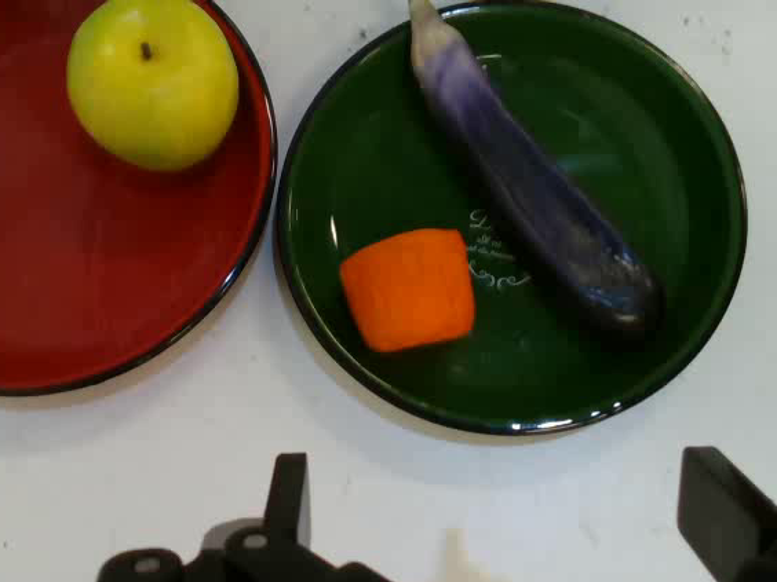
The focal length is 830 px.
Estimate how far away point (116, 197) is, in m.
0.458
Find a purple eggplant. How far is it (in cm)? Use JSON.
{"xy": [529, 180], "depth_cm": 40.5}
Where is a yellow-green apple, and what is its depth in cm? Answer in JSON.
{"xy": [153, 81], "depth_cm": 39.7}
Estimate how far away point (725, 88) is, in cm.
45.1
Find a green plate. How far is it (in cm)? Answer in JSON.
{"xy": [668, 165], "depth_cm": 43.5}
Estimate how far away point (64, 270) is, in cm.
44.9
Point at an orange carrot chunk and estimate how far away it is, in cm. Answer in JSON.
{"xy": [408, 289], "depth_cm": 37.8}
